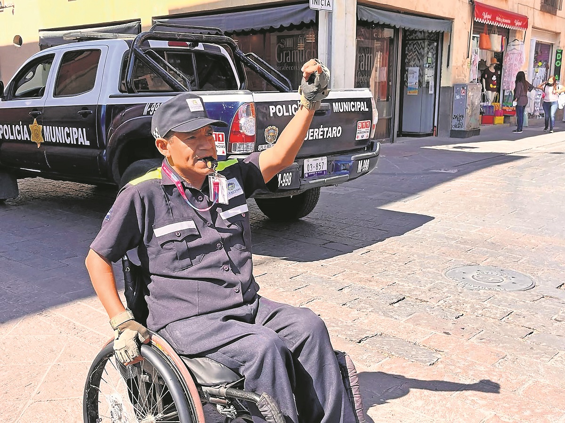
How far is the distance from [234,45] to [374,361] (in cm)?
450

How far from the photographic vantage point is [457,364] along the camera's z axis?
3.48m

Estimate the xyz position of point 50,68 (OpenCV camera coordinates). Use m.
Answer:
(-2.68, -1.65, 6.95)

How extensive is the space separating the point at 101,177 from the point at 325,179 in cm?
239

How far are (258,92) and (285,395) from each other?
367 centimetres

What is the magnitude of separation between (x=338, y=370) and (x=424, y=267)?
307 centimetres

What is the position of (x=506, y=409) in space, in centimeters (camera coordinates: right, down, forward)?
(112, 100, 302)

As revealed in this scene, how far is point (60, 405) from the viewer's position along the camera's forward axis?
310 cm

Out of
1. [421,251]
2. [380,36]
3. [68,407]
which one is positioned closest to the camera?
[68,407]

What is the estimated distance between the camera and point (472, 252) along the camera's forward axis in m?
5.68

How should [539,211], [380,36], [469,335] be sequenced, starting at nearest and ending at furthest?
[469,335] < [539,211] < [380,36]

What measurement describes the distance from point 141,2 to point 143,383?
563 inches

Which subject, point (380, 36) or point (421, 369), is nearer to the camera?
point (421, 369)

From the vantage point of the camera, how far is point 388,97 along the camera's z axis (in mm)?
15179

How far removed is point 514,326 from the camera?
13.2 ft

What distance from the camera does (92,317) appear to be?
416 cm

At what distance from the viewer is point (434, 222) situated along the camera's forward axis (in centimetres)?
684

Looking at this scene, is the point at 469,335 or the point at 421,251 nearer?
the point at 469,335

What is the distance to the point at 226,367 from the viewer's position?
2240 mm

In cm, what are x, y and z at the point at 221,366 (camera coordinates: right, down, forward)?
(-23, 58, 224)

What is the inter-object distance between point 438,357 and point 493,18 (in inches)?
641

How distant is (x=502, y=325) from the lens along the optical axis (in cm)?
405

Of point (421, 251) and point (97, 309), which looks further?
point (421, 251)
